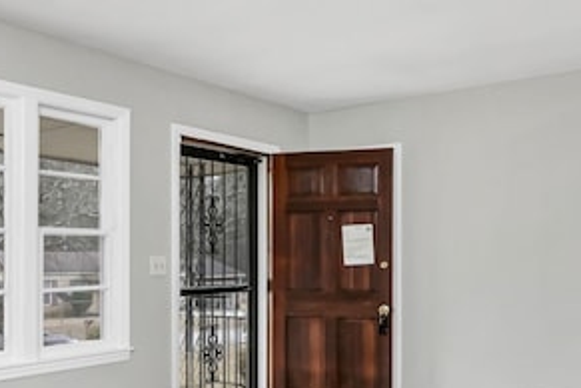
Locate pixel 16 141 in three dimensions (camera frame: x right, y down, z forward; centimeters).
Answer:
(-146, -27, 362)

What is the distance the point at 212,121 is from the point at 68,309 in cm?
169

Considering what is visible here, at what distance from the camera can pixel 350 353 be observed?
5.00 metres

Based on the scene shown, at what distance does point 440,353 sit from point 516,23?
2.39 m

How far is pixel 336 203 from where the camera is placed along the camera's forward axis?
16.9 ft

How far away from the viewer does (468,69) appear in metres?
4.42

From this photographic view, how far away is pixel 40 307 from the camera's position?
3.60 meters

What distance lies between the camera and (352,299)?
16.5ft

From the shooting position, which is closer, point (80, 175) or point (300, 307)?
point (80, 175)

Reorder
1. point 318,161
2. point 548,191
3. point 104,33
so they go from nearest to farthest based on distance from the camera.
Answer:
point 104,33 → point 548,191 → point 318,161

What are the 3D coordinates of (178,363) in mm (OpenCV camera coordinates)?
(-756, 1144, 4370)

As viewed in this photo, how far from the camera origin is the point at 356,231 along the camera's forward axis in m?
5.09

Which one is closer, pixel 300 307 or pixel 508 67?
pixel 508 67

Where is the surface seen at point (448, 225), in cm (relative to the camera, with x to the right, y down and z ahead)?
(116, 24, 488)

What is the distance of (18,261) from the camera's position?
353 cm

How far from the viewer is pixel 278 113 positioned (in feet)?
17.8

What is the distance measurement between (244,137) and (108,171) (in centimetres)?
125

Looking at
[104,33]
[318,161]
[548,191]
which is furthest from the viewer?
[318,161]

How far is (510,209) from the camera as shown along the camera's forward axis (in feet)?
15.1

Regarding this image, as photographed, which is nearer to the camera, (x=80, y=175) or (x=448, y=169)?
(x=80, y=175)

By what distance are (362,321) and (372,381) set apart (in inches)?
18.2

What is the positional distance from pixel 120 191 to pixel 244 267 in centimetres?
148

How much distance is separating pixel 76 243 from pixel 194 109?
4.24 feet
